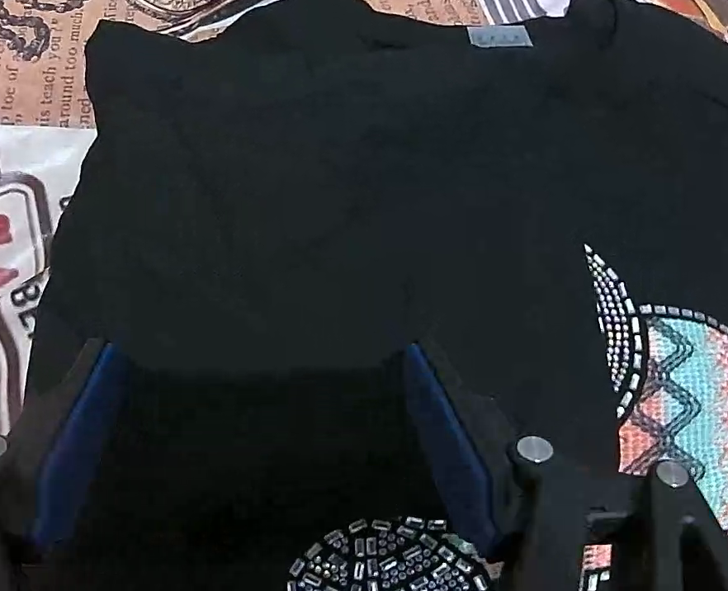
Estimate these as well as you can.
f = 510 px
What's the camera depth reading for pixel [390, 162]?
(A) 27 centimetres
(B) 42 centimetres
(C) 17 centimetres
C
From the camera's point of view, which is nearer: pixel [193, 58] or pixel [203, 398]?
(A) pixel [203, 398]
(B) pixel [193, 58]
A
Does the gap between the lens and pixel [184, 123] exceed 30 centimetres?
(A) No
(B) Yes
A
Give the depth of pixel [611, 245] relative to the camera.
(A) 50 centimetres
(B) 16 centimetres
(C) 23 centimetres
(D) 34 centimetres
B
